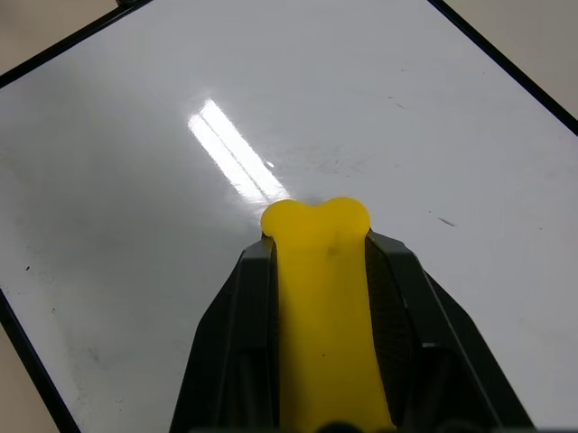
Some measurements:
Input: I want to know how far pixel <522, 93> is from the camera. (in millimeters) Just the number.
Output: 135
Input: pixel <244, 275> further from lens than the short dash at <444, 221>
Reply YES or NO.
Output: NO
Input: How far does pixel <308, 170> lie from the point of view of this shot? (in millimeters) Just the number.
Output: 127
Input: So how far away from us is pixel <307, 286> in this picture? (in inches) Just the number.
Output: 3.7
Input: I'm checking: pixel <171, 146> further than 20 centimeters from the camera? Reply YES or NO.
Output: NO
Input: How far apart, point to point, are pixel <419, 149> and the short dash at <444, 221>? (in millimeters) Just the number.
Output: 28
